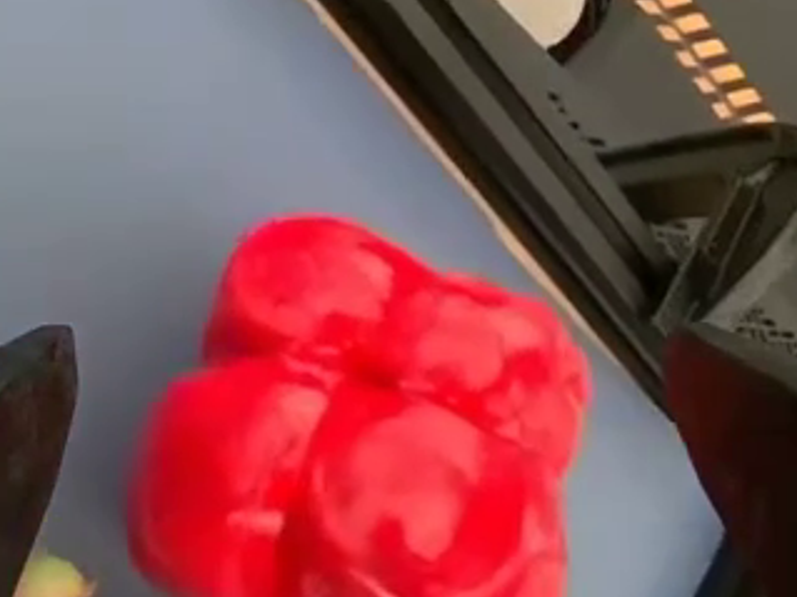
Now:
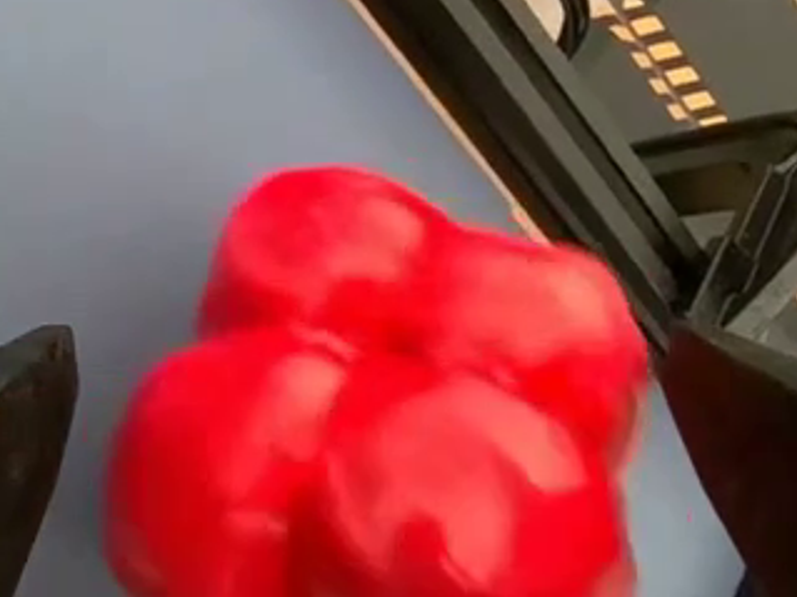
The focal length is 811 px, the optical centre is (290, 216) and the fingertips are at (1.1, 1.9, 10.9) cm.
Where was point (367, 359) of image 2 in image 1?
[345, 387]
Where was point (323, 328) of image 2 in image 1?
[308, 360]
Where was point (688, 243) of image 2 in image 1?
[657, 253]
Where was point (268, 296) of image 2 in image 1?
[262, 332]
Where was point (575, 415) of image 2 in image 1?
[505, 437]
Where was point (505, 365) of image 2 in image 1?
[458, 393]
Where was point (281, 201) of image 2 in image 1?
[274, 248]
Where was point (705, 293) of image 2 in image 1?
[671, 300]
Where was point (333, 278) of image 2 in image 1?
[317, 317]
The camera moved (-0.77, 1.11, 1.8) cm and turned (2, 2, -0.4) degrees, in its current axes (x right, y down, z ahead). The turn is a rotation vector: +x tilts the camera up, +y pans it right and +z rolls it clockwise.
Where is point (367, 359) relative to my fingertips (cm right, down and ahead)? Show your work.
Same point in image 1: (345, 387)
Lens distortion: small
Without the rotation = (345, 387) rotated by (-2, -2, 0.4) degrees = (316, 417)
Shift in y = 417 − 359 = 58 px
Pixels from centre = 417 − 216 = 201 px
Depth = (focal length × move down − pixels from centre × move ahead) ÷ shift = (811 × 1.11 − 201 × 1.8) ÷ 58 = (900.21 − 361.8) ÷ 58 = 538.41 ÷ 58 = 9.3 cm
Right of the camera = (x − centre x) × depth ÷ focal length = (367 − 290) × 9.3 ÷ 811 = 0.9 cm
Down from the camera = (y − centre y) × depth ÷ focal length = (359 − 216) × 9.3 ÷ 811 = 1.6 cm
Offset = (right, down, depth) − fingertips = (0.9, 1.6, 9.3) − (1.1, 1.9, 10.9) = (-0.2, -0.3, -1.6) cm
Between the fingers? yes
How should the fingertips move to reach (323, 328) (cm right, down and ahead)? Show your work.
Same point in image 1: (308, 360)
Lens distortion: small
Without the rotation = (308, 360) rotated by (-2, -2, 0.4) degrees = (279, 389)
Shift in y = 389 − 328 = 61 px
Pixels from centre = 389 − 216 = 173 px
Depth = (focal length × move down − pixels from centre × move ahead) ÷ shift = (811 × 1.11 − 173 × 1.8) ÷ 61 = (900.21 − 311.4) ÷ 61 = 588.81 ÷ 61 = 9.7 cm
Right of the camera = (x − centre x) × depth ÷ focal length = (323 − 290) × 9.7 ÷ 811 = 0.4 cm
Down from the camera = (y − centre y) × depth ÷ focal length = (328 − 216) × 9.7 ÷ 811 = 1.3 cm
Offset = (right, down, depth) − fingertips = (0.4, 1.3, 9.7) − (1.1, 1.9, 10.9) = (-0.7, -0.6, -1.2) cm
Between the fingers? yes
